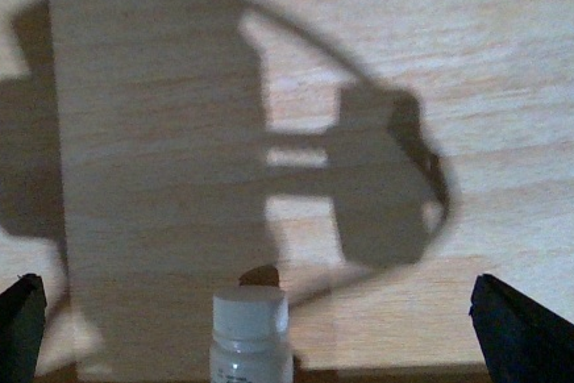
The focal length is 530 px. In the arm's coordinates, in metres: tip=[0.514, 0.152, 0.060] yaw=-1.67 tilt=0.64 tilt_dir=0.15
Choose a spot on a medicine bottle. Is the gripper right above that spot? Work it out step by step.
Medicine bottle: at (252, 362)
Spot straight below the gripper: (278, 261)
Offset right in the image ≈ -0.008 m
Offset up in the image ≈ -0.032 m
Image right, in the arm's axes = (cos(yaw), sin(yaw)) = (cos(-1.67), sin(-1.67)) = (-0.099, -0.995)
Image up, in the arm's axes = (-sin(yaw), cos(yaw)) = (0.995, -0.099)
Move = offset right · image right + offset up · image up = -0.008 · (-0.099, -0.995) + (-0.032) · (0.995, -0.099) = (-0.031, 0.011) m
New position = tip + move = (0.514, 0.152) + (-0.031, 0.011) = (0.483, 0.163) m
Distance to move = √((-0.031)² + 0.011²) = 0.033 m
Lined up (within 0.02 m)? 0.033 ≥ 0.02, so no
